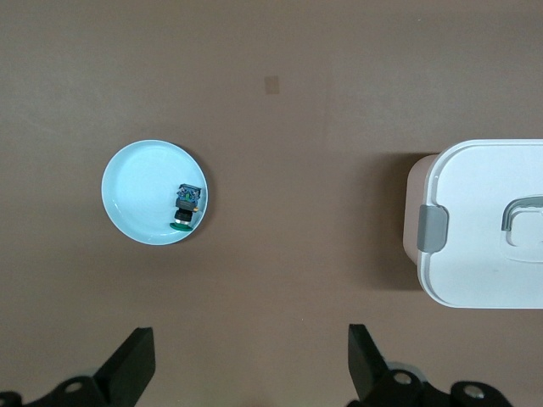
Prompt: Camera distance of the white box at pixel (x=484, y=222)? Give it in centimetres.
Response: Approx. 44.1 centimetres.

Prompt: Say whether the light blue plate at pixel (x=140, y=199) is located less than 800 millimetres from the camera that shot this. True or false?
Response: True.

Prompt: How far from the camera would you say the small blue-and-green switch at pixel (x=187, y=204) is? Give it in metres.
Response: Approx. 0.559 metres.

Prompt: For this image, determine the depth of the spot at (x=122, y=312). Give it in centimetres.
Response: Approx. 63.0 centimetres.

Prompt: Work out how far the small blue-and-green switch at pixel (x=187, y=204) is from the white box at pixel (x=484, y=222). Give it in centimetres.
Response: Approx. 44.7 centimetres.

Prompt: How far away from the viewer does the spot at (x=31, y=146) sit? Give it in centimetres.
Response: Approx. 57.7 centimetres.

